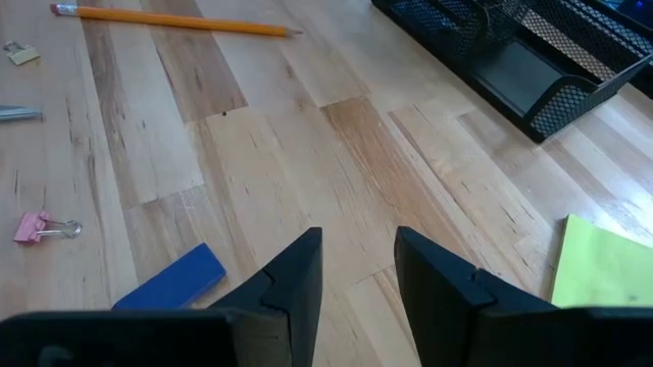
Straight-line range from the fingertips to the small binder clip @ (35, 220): 16.7 cm.
